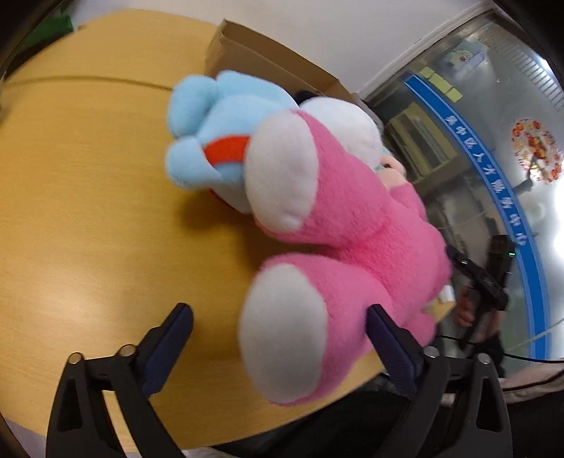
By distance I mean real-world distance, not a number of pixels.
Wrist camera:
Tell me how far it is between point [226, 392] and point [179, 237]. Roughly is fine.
Point [226, 392] and point [179, 237] are 134 mm apart.
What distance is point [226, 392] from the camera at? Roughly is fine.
Relative to the camera, point [226, 392] sits at a depth of 136 mm.
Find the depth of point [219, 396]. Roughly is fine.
The scene depth at point [219, 396] is 132 mm.
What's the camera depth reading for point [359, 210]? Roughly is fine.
The z-distance from the camera to point [359, 210] is 134 mm.
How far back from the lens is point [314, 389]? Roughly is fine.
In this image, the depth of point [314, 389] is roughly 88 mm.
